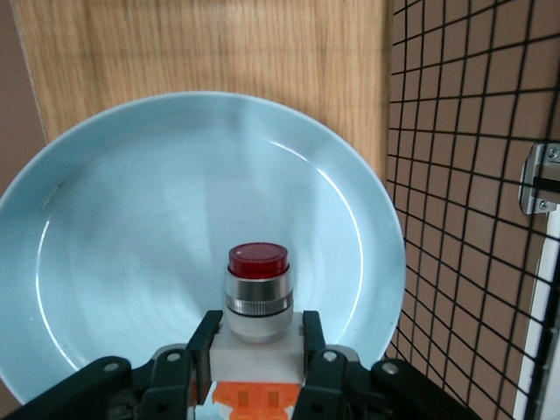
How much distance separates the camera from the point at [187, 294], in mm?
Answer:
Looks like 166 mm.
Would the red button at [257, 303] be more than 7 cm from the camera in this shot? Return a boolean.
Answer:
true
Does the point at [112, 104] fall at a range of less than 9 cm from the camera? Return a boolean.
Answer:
false
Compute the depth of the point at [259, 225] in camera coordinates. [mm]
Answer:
I'd say 163 mm.
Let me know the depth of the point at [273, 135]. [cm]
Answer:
The point at [273, 135] sits about 14.7 cm away.
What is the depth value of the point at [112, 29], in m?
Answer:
I'd say 0.133 m.
